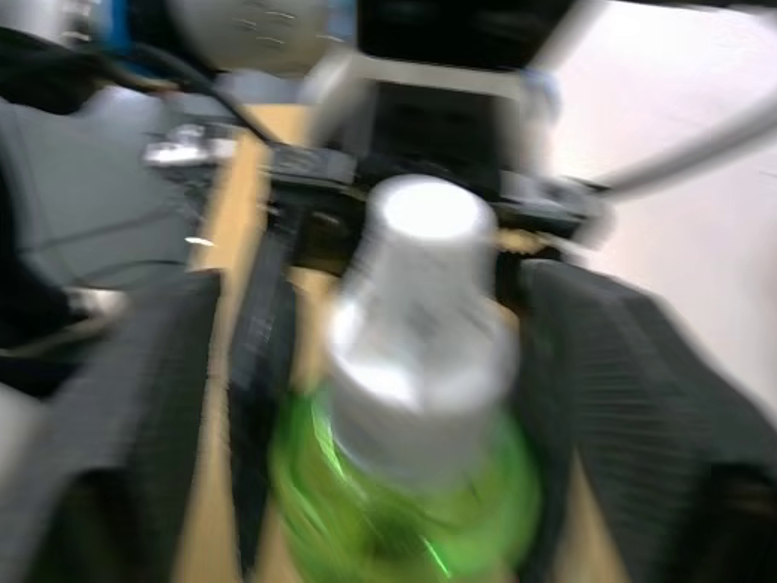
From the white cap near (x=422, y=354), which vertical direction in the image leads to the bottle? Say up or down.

Down

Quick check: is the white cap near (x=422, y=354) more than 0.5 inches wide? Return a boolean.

True

